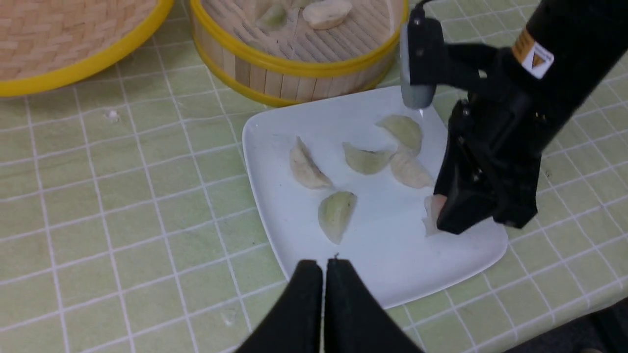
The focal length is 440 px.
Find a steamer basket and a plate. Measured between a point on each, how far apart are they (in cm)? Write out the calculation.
Steamer basket: pixel (294, 63), depth ≈ 45.5 cm
Plate: pixel (274, 162), depth ≈ 46.9 cm
Gap in the image plane ≈ 10.3 cm
Depth gap = 46.9 - 45.5 = 1.4 cm
Straight-line distance = √(gap in the image plane² + depth gap²) = √(10.3² + 1.4²) = 10.4 cm
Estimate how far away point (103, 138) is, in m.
0.46
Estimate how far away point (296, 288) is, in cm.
9.7
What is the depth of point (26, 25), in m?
0.48
